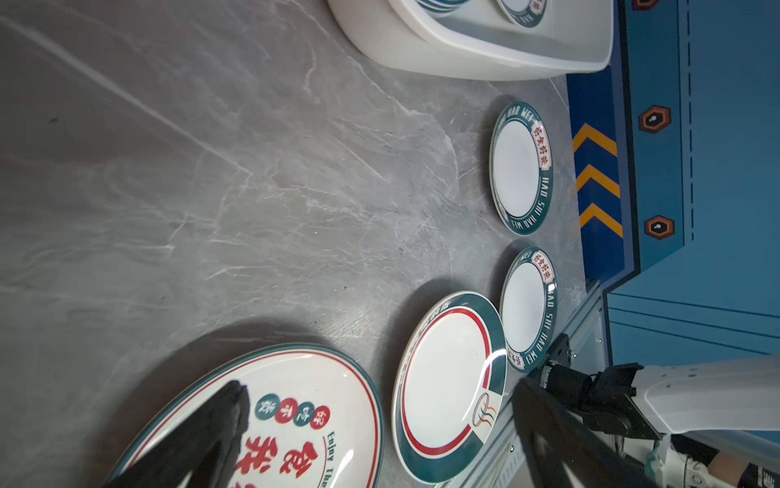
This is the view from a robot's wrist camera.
- Between the green-rimmed plate near (521,158) and the image centre, which has the larger pixel x-coordinate, the centre or the object?
- The object
- If you faced the camera, which of your ears, left or right, would be farther from the green-rimmed plate near (521,158)?
- Right
